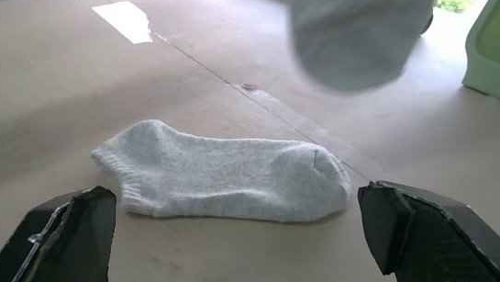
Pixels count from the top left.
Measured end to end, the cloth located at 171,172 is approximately 17.6 centimeters.
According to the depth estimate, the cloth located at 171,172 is 25.1 centimeters from the camera.
